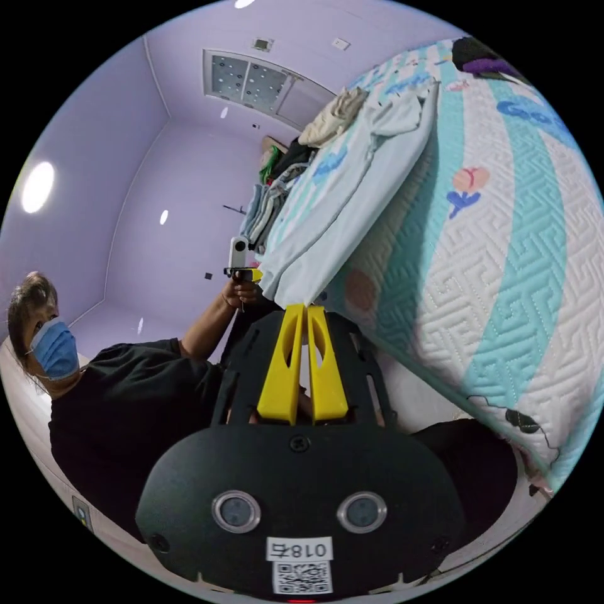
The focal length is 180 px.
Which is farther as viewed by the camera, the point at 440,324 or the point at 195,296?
the point at 195,296

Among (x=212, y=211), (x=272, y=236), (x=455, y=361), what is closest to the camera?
(x=455, y=361)

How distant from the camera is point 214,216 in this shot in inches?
95.12

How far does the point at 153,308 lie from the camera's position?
2530 millimetres

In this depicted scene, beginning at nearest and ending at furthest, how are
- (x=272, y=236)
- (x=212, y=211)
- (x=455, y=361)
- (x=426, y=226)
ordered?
(x=455, y=361), (x=426, y=226), (x=272, y=236), (x=212, y=211)

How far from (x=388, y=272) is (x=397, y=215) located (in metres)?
0.09

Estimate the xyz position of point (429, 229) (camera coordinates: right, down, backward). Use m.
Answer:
(0.149, -0.094, -0.168)

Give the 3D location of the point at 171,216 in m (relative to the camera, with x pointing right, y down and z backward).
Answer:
(-2.158, -1.485, -2.170)

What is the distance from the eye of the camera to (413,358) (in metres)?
0.19

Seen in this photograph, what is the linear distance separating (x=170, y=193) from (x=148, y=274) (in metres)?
1.42

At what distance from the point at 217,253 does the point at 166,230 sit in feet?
3.28

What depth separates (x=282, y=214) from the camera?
0.77 m

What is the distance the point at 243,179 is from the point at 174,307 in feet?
8.16

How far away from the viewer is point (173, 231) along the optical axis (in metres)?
2.27

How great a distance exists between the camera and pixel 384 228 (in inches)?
9.23

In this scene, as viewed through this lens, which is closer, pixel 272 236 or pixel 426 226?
pixel 426 226

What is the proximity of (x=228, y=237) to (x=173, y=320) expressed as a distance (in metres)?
1.80

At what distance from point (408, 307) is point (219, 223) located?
3066 mm

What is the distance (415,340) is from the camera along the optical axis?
18.7 cm

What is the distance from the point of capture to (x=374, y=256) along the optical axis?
0.25 m

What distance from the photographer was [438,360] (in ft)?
0.51

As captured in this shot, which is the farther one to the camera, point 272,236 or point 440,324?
point 272,236

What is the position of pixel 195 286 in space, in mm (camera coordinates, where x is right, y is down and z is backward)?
(-1875, -375, -2704)
